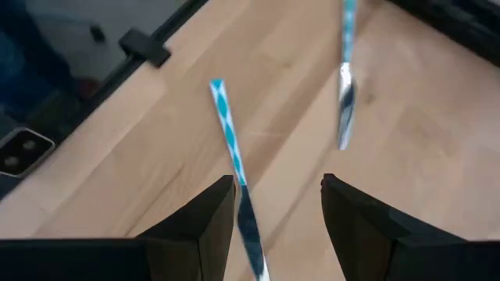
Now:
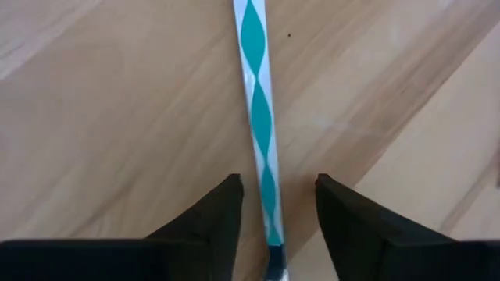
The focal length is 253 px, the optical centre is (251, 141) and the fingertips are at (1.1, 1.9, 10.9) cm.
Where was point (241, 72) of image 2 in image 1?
[219, 120]
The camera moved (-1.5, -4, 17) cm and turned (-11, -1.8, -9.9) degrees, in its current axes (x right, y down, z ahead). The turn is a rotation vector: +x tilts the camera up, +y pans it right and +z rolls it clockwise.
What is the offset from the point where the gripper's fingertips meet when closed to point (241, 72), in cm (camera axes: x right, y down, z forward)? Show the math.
In image 1: (219, 120)
Lens distortion: small
Corrected for the turn = (219, 120) rotated by (11, 1.8, 9.9) degrees = (235, 65)
Parallax in y = 65 - 72 = -7 px, too small to triangulate
Estimated depth ≈ 10.3 cm
Right of the camera = (x - centre x) * depth / focal length = (241 - 251) * 10.3 / 253 = -0.4 cm
Down from the camera = (y - centre y) * depth / focal length = (72 - 141) * 10.3 / 253 = -2.8 cm
From the fingertips = (right, down, depth) - fingertips = (-0.4, -2.8, 10.3) - (1.1, 1.9, 10.9) = (-1.5, -4.7, -0.6) cm
Between the fingers? no
